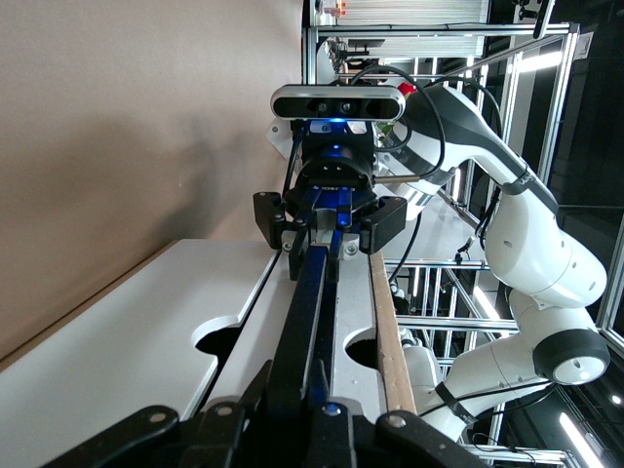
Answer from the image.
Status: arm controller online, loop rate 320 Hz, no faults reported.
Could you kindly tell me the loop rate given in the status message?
320 Hz
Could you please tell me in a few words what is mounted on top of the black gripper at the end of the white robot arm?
A silver camera bar
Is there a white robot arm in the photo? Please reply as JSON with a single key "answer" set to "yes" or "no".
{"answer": "yes"}
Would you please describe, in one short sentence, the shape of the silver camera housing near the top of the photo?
It is a long, horizontal bar with rounded ends.
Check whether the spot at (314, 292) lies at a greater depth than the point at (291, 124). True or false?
false
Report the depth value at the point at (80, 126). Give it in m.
0.239 meters
